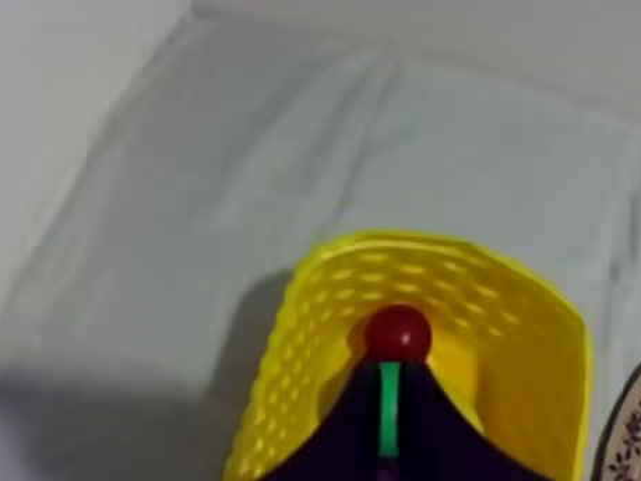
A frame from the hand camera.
Of the surface at (x=129, y=169) and the surface at (x=105, y=399), the one with the larger depth is the surface at (x=129, y=169).
Measured from the camera, the surface at (x=7, y=312) is 0.447 meters away.
The surface at (x=634, y=193) is at a depth of 0.530 meters.
In the real scene, the surface at (x=476, y=401) and the surface at (x=260, y=432) are separated by 0.195 meters, point to point.
Comparing the surface at (x=476, y=401) with the surface at (x=260, y=432), the nearer to the camera is the surface at (x=260, y=432).
Along the camera's viewing axis, the surface at (x=388, y=67) is 0.615 meters out.
